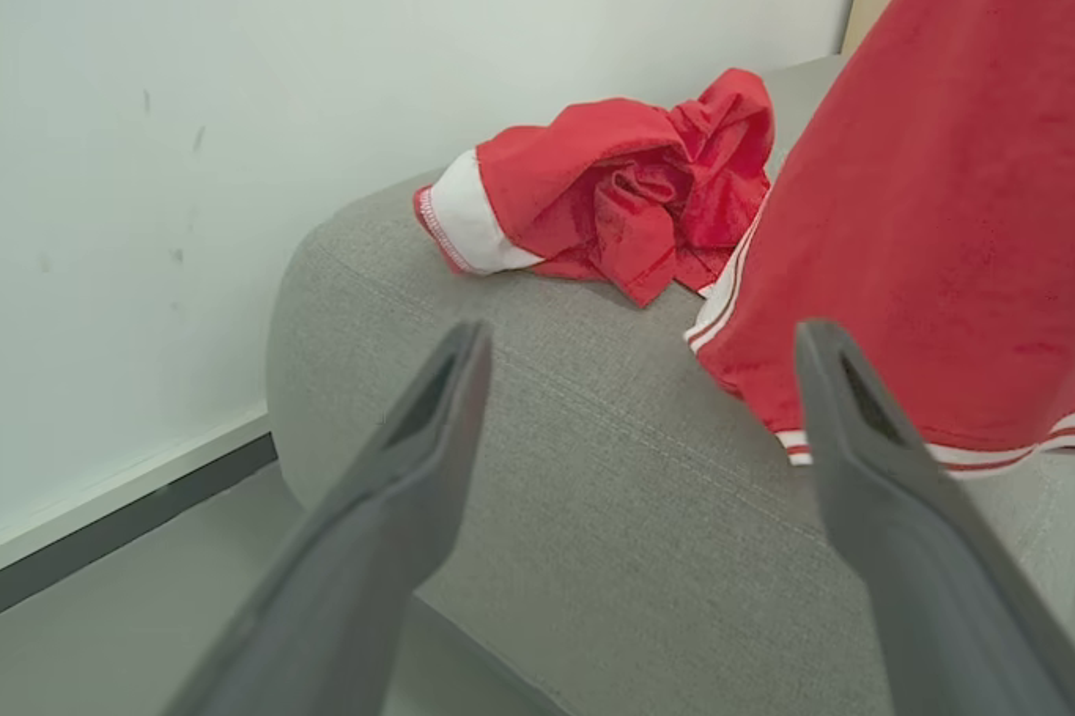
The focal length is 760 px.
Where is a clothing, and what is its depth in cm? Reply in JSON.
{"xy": [611, 194], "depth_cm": 46.9}
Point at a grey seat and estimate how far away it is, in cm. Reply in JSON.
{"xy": [646, 583], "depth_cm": 41.5}
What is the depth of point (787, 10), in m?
1.363
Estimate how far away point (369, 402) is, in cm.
50.1
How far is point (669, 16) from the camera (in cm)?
106.3
